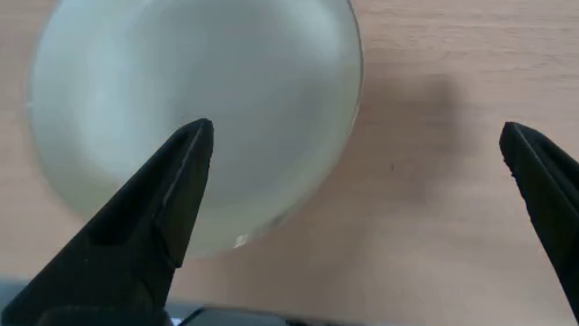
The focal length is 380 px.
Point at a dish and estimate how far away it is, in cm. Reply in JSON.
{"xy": [195, 84], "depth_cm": 19.1}
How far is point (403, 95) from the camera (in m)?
0.18
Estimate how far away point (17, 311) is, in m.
0.06
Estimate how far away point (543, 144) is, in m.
0.10
